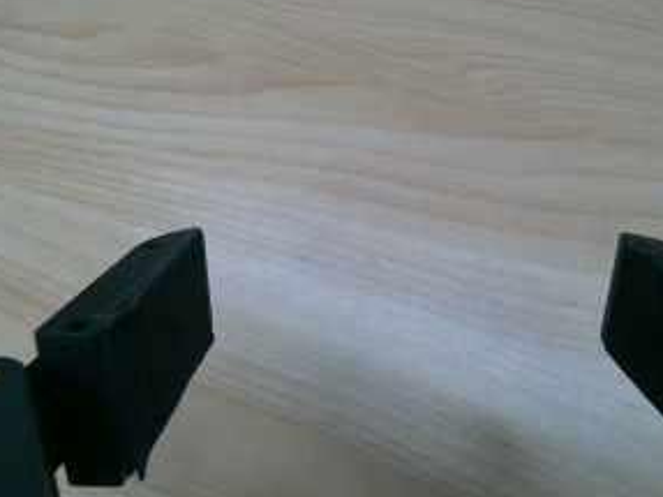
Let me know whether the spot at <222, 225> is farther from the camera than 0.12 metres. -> Yes.
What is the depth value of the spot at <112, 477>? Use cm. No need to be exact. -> 7
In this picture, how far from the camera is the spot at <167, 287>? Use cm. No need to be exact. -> 8
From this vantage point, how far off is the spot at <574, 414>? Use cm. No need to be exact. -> 12
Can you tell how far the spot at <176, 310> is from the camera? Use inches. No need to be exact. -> 3
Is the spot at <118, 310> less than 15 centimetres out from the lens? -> Yes.
